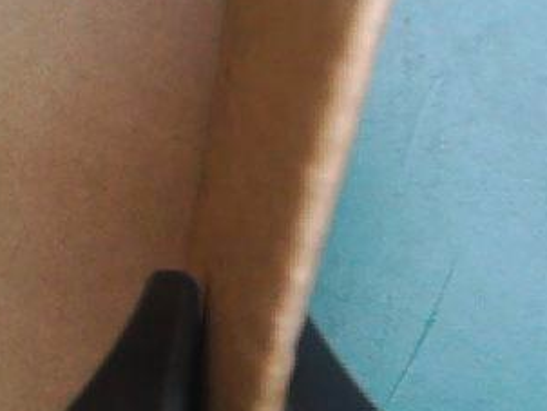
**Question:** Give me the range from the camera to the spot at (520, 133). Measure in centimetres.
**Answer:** 25.3

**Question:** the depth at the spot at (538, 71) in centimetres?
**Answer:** 25.1

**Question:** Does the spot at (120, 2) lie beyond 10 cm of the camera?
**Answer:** yes

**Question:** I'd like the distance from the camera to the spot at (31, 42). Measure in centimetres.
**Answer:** 19.6

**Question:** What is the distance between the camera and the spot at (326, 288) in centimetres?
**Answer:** 25.8

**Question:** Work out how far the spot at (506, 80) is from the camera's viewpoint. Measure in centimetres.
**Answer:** 25.1

